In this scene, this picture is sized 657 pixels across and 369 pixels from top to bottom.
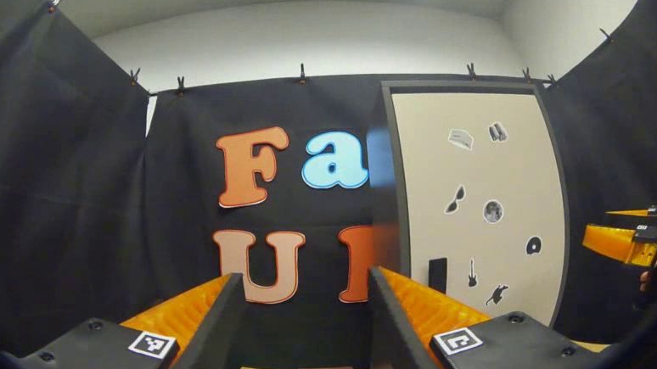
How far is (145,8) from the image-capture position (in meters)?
1.57

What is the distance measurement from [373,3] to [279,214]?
2221 millimetres

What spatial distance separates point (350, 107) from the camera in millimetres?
978

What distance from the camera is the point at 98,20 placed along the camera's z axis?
1475mm

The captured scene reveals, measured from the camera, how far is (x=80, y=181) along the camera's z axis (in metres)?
0.54

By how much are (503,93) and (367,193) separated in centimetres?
53.8

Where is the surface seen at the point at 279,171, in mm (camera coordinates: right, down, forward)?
(-166, -48, 911)

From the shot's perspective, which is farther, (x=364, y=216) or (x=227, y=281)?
(x=364, y=216)

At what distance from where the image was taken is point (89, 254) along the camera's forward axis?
53.1 cm

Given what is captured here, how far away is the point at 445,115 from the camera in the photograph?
47.7 cm

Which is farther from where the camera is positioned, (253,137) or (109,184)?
(253,137)

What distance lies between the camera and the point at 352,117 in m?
0.97

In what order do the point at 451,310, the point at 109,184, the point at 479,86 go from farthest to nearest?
the point at 109,184 → the point at 479,86 → the point at 451,310

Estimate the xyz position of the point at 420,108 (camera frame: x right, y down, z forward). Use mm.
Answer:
(183, -163, 488)

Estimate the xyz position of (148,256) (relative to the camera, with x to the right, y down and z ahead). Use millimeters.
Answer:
(-626, 322, 789)

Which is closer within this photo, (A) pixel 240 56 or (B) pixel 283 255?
(B) pixel 283 255

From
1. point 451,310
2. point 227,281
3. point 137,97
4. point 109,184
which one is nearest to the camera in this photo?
point 451,310

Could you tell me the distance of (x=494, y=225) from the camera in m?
0.42

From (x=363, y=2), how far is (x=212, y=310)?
261.0 centimetres

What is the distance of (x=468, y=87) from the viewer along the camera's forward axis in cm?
49.4

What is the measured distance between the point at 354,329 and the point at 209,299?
0.86 metres

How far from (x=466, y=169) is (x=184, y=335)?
0.49m

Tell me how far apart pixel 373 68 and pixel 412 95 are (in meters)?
1.48
